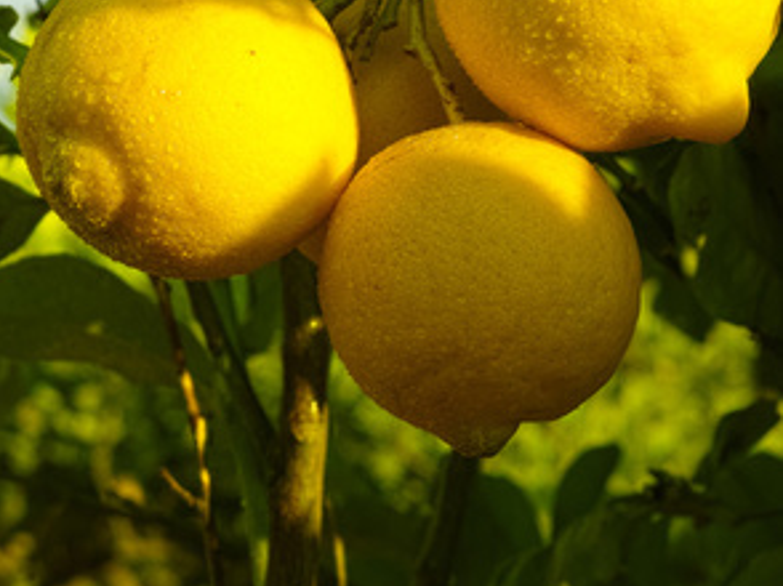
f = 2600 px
[request] Tell which is farther away: the twig at [286, 528] or the lemon at [187, 113].
[reply] twig
[request] Quick one: depth of the point at [448, 267]? Measure in inches.
[reply] 20.0
[request] The point at [768, 275] — depth? Measure in inches.
[reply] 26.8
[request] What is the distance between the camera and the point at [328, 190]? Measure in inches.
[reply] 20.7
[request] Could you tell me how far apart the twig at [286, 528] and the lemon at [187, 113] really are? Measure in inches.
[reply] 7.0
[request] How distant is the point at [547, 281] from the point at [768, 275]? Measure in inches.
[reply] 7.5
